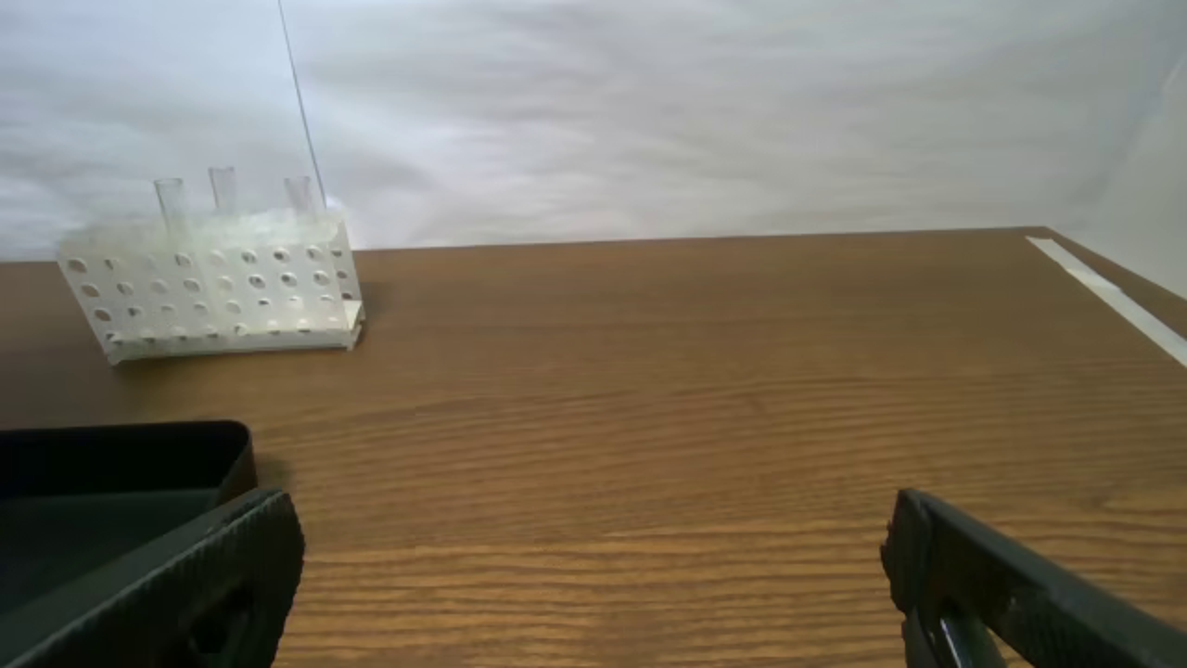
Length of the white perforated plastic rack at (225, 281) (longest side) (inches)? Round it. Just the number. 7
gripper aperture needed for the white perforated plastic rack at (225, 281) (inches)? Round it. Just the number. 4
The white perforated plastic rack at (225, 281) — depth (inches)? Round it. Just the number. 17
